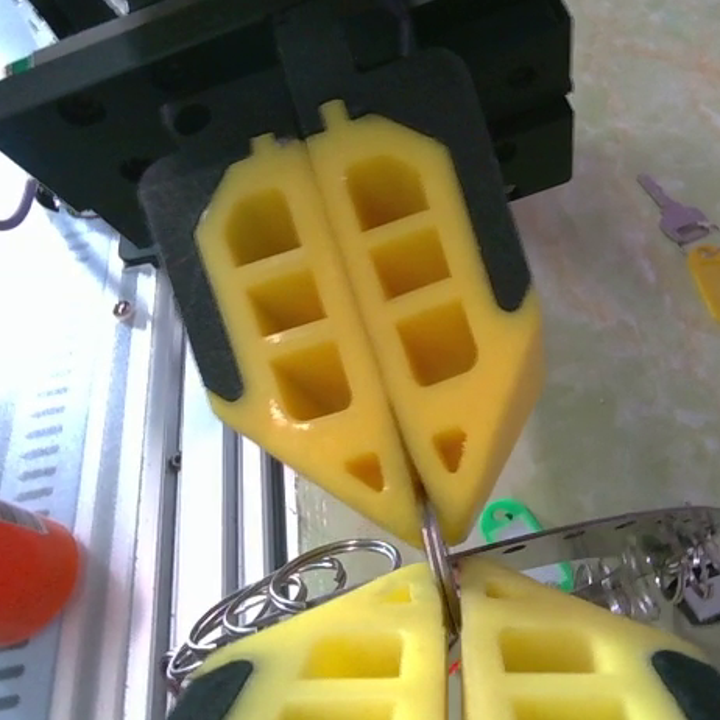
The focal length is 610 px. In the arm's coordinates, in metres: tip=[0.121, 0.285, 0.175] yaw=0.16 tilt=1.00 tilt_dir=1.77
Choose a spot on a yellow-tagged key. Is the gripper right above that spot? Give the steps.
Yellow-tagged key: at (711, 265)
Where the gripper would land: (486, 675)
Gap right in the image ≈ 0.127 m
Gap up in the image ≈ 0.182 m
Image right, in the arm's axes = (cos(yaw), sin(yaw)) = (cos(0.16), sin(0.16)) = (0.987, 0.159)
Image up, in the arm's axes = (-sin(yaw), cos(yaw)) = (-0.159, 0.987)
Move = gap right * image right + gap up * image up = 0.127 * (0.987, 0.159) + 0.182 * (-0.159, 0.987) = (0.096, 0.200) m
Target = tip + move = (0.121, 0.285) + (0.096, 0.200) = (0.217, 0.485) m
Length of the move = sqrt(0.096^2 + 0.200^2) = 0.222 m
Lined up (within 0.02 m)? 0.222 >= 0.02, so no
